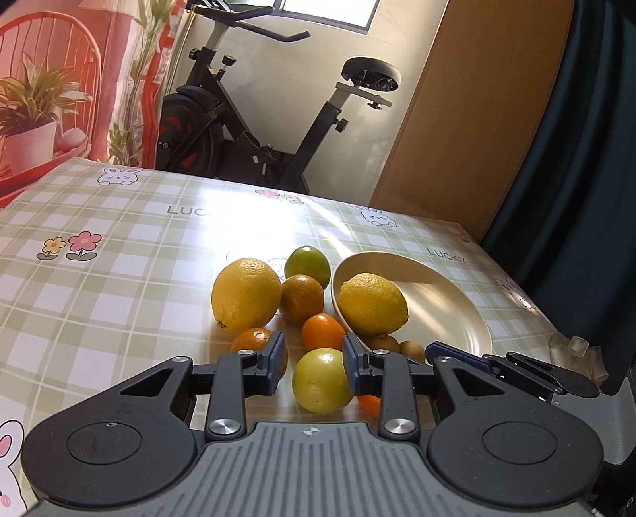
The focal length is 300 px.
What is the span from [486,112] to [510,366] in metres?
0.606

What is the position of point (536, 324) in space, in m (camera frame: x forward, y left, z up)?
(0.391, -0.380, -0.095)

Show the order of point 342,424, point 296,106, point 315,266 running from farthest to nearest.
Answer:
point 296,106 → point 315,266 → point 342,424

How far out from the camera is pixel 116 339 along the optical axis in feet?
0.617

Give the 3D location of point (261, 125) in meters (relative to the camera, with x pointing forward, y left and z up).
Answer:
(1.279, 0.239, 0.677)

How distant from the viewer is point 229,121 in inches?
39.77

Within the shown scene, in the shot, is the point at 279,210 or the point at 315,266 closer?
the point at 315,266

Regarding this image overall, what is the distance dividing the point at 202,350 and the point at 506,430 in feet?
0.675

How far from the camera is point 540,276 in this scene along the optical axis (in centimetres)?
50.4

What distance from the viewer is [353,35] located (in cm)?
95.1

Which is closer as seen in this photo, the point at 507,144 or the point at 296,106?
the point at 507,144

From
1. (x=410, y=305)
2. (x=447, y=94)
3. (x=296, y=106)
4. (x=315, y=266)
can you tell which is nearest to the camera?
(x=315, y=266)

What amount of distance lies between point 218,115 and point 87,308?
101.4 cm

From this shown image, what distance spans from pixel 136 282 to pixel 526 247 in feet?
2.431

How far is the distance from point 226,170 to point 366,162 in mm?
660

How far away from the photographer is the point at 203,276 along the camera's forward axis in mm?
275

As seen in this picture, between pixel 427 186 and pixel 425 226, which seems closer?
pixel 425 226

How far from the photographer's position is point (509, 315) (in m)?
0.387

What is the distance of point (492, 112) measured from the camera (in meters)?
0.517

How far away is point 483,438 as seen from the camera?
50mm

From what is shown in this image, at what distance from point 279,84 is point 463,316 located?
1268 millimetres

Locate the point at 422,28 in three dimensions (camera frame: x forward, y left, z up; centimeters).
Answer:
(86.3, -45.5, 98.9)

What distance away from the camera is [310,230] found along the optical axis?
40.8 centimetres
